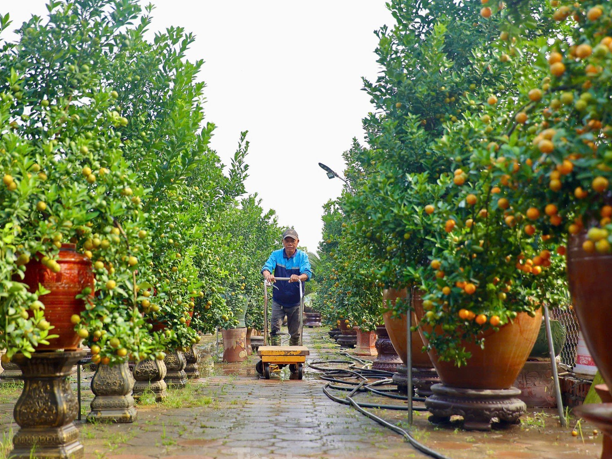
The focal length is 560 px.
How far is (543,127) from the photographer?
8.92 feet

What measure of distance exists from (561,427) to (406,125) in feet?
10.1

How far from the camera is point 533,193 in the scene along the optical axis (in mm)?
2648

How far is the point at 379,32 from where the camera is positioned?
19.8 feet

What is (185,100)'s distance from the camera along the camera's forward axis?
5.96m

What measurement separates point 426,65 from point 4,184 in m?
4.17

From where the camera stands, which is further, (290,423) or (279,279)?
(279,279)

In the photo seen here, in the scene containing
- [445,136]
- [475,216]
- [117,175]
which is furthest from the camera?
[445,136]

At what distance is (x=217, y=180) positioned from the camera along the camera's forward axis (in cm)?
946

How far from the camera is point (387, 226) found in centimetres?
505

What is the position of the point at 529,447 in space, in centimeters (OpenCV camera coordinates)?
(161, 158, 410)

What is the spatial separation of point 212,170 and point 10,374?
4.25 m

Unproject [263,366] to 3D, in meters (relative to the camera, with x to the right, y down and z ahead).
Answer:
(-0.72, 2.31, 9.36)

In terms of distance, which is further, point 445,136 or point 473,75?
point 473,75

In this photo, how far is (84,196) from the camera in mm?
3480

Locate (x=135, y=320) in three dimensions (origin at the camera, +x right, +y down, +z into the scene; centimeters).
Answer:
(-116, 62, 374)

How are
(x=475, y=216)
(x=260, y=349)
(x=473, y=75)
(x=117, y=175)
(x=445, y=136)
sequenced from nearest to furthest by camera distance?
(x=475, y=216) < (x=117, y=175) < (x=445, y=136) < (x=473, y=75) < (x=260, y=349)

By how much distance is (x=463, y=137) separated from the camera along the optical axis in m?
4.02

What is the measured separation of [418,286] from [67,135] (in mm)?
3106

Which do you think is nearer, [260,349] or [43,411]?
[43,411]

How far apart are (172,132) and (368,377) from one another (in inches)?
213

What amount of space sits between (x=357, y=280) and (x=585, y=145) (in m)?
5.52

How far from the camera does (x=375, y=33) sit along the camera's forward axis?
6.05 m
